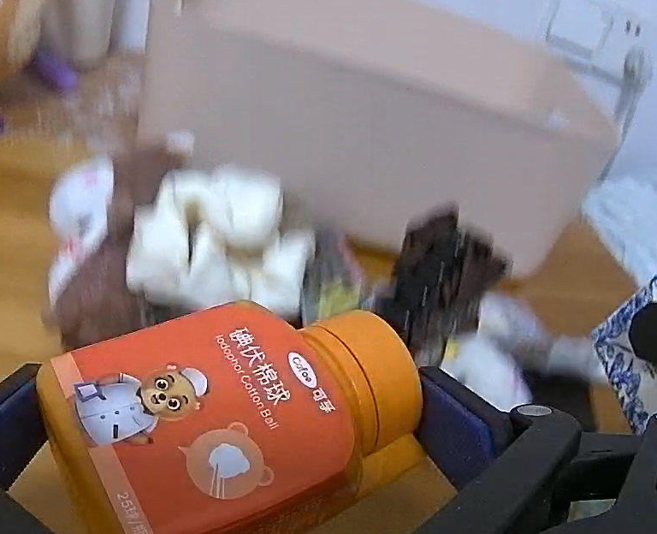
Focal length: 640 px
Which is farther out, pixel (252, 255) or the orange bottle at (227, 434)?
Pixel (252, 255) is more distant.

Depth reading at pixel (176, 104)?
The camera is 339 mm from pixel (176, 104).

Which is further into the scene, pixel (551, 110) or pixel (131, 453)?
Farther: pixel (551, 110)

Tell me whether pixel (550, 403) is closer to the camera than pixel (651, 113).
Yes

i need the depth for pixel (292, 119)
Approximately 336 mm.

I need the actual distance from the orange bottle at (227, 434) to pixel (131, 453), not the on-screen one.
It's about 18 mm.

